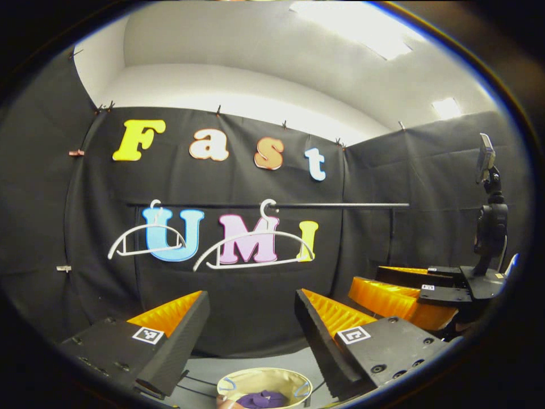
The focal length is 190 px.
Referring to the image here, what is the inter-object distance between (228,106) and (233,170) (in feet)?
1.990

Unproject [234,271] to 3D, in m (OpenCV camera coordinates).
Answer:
(-0.201, 0.416, 0.906)

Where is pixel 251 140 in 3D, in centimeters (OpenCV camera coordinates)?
(-12.7, -47.3, 110.9)

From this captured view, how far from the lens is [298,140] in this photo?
1280 mm

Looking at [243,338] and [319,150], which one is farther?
[319,150]

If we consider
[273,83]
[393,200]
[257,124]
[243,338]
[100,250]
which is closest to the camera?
[100,250]

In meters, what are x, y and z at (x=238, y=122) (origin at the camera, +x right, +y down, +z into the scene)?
(-0.219, -0.635, 1.101)

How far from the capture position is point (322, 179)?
128.0cm

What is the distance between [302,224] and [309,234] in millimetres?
91

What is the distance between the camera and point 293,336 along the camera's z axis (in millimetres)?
951

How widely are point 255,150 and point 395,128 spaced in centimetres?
316.1

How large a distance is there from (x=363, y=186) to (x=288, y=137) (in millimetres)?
687

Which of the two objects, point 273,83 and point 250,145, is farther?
point 273,83

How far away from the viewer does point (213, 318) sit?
79.5 cm

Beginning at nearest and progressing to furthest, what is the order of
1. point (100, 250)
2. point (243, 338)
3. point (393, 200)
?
1. point (100, 250)
2. point (243, 338)
3. point (393, 200)

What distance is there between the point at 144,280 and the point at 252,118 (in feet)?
4.468

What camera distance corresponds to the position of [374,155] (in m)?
1.179

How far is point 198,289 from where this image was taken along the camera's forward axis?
0.804m

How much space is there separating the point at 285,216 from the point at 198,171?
0.588m

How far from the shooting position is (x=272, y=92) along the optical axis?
5.765 ft

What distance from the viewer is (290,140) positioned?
124.9cm

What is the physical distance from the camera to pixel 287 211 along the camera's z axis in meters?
1.102
